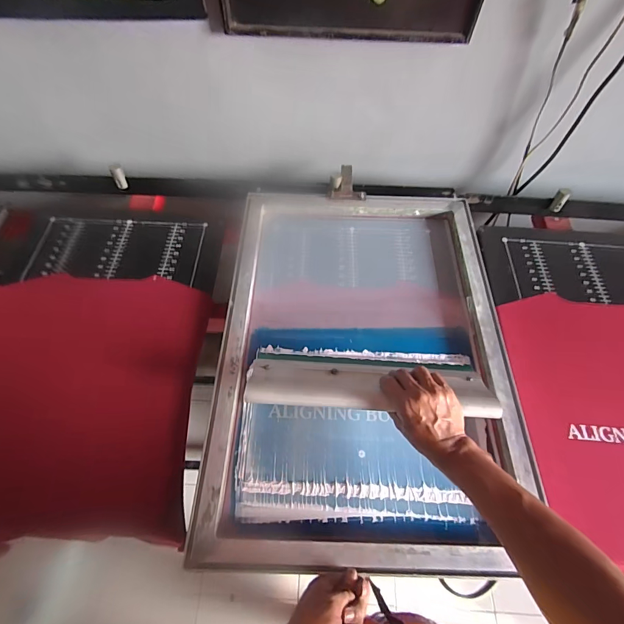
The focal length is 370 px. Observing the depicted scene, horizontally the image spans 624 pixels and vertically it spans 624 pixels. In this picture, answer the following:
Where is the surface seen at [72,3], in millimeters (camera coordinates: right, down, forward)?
(-392, -504, 602)

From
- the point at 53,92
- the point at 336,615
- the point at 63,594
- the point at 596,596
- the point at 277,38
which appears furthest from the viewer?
the point at 63,594

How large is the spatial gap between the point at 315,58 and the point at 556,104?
1.469 ft

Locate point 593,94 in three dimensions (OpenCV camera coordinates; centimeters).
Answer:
(49.0, -38.0, 64.0)

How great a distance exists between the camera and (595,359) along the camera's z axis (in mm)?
642

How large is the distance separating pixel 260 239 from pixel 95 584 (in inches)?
49.53

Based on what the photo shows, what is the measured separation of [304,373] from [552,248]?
1.917 ft

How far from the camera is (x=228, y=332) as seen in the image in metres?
0.616

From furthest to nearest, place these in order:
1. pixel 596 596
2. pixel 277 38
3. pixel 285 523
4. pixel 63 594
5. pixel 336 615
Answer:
pixel 63 594, pixel 277 38, pixel 285 523, pixel 336 615, pixel 596 596

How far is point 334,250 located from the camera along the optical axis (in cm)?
74.2

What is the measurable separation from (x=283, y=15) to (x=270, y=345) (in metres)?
0.551

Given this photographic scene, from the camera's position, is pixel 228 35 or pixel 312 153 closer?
pixel 228 35

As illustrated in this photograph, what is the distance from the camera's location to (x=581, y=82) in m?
0.629

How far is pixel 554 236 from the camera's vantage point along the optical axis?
0.773m

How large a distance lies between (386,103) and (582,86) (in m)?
0.332

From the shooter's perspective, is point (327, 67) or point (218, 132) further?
point (218, 132)

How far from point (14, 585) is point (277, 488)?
125.1 centimetres

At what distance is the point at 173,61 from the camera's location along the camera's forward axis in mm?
690

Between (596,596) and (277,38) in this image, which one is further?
(277,38)

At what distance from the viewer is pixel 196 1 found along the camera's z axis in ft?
1.963

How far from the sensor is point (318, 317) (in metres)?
0.676

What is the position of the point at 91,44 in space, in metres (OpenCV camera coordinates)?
(-0.400, -0.486, 0.667)

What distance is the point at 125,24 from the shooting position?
64.0 cm
